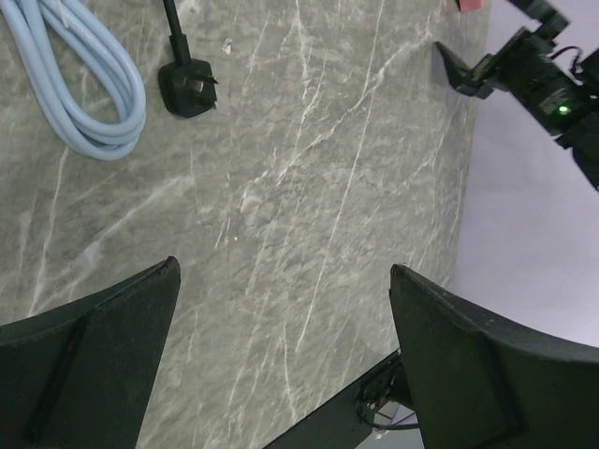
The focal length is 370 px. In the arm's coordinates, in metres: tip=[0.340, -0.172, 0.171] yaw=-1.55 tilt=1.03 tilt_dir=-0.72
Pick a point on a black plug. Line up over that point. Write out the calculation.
Black plug: at (185, 79)
Spot straight below the gripper: (121, 220)
Error right in the picture: about 0.039 m
Error up in the picture: about 0.095 m
Picture right, in the arm's axes = (cos(yaw), sin(yaw)) = (cos(-1.55), sin(-1.55)) = (0.021, -1.000)
Picture up, in the arm's axes = (-sin(yaw), cos(yaw)) = (1.000, 0.021)
Move = error right * picture right + error up * picture up = 0.039 * (0.021, -1.000) + 0.095 * (1.000, 0.021) = (0.096, -0.037) m
New position = tip + move = (0.340, -0.172) + (0.096, -0.037) = (0.436, -0.209) m
Length of the move = sqrt(0.096^2 + (-0.037)^2) = 0.103 m
Lined up before the move (within 0.02 m)? 0.103 >= 0.02, so no
